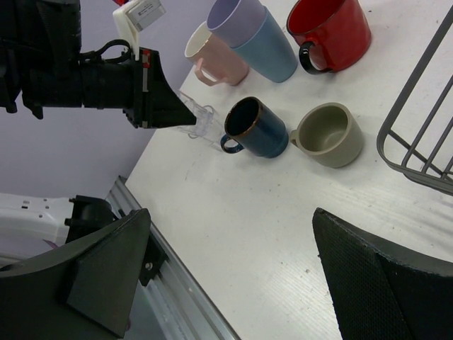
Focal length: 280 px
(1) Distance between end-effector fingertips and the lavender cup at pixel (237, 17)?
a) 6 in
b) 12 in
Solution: b
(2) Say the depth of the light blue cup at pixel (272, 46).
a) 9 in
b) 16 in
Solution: b
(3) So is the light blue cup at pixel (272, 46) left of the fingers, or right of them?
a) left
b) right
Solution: b
